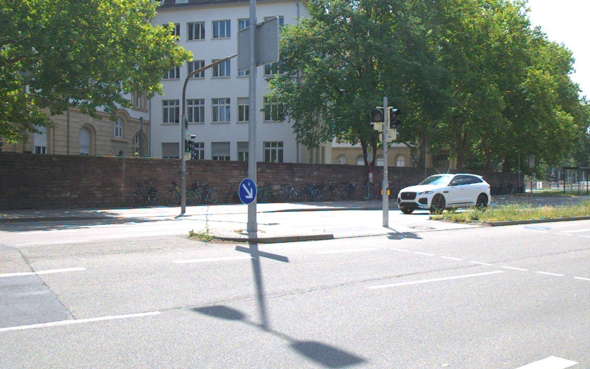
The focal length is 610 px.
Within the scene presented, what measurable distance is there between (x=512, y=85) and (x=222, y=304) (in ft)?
140

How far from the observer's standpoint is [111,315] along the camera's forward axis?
6.63 metres

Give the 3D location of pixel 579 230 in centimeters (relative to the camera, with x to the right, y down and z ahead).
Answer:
(800, 123, 1711)

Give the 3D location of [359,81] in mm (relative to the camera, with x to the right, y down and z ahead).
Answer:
(4119, -6234, 38903)

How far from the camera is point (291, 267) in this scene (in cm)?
1007

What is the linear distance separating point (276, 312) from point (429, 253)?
19.1ft

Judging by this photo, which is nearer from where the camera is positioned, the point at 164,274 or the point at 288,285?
the point at 288,285

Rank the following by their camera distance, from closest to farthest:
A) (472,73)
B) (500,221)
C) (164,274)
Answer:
(164,274) < (500,221) < (472,73)

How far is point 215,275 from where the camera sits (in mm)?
9146

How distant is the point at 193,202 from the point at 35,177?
25.8 feet

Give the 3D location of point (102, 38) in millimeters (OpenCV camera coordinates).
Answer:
(-7401, -5347, 23737)

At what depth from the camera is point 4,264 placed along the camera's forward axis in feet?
32.5

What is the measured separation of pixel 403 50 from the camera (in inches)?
1510

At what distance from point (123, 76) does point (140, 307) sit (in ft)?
59.5

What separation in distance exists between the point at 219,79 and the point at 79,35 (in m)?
29.5

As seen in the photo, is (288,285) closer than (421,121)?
Yes

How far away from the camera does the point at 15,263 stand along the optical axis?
9875mm

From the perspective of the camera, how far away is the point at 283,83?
137 feet

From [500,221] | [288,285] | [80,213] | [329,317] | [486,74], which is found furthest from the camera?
[486,74]

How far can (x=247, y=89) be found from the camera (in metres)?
50.6

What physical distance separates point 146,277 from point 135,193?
21869 millimetres

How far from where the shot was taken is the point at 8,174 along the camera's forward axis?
85.8 ft

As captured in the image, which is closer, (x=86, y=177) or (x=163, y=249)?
(x=163, y=249)
